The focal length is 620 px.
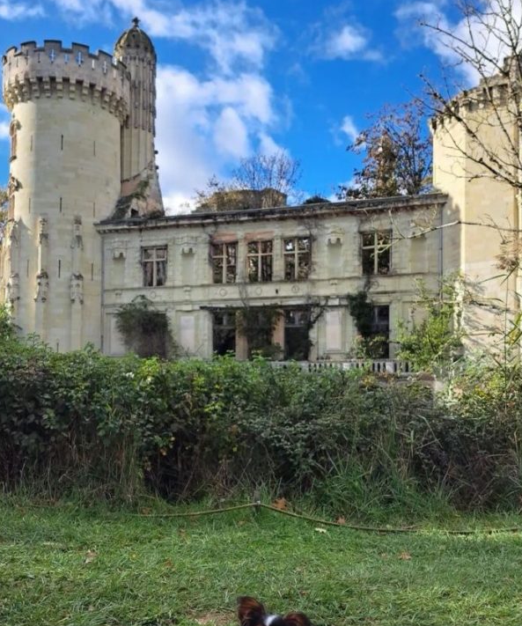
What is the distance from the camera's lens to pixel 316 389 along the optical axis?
324 inches

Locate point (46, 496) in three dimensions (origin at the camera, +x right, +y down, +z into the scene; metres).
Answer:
(-2.47, 2.11, 6.99)

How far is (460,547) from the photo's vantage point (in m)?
5.58

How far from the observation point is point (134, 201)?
103ft

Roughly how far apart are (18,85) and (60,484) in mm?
28195

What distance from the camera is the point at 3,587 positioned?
410cm

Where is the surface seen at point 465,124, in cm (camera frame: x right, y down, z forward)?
(583, -535, 1811)

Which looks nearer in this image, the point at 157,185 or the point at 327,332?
the point at 327,332

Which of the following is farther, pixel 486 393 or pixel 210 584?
pixel 486 393

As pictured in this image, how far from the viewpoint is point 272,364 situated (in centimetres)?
918

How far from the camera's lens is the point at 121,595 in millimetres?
4056

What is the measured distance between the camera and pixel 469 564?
498 cm

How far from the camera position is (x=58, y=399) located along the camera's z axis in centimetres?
742

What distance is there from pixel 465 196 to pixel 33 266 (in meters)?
19.3

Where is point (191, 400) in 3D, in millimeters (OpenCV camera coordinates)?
(-879, 1105, 7767)

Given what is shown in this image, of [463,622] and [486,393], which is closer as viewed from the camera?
[463,622]

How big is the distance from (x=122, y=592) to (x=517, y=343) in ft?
25.1

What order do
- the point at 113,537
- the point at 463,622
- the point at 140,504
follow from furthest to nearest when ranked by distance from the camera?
the point at 140,504 > the point at 113,537 > the point at 463,622

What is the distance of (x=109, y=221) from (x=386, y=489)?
81.9ft

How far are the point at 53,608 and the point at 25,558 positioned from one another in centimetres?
112

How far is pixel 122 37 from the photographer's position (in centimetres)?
3556

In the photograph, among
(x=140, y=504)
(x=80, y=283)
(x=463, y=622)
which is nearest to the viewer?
(x=463, y=622)

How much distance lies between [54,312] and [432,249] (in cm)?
1704
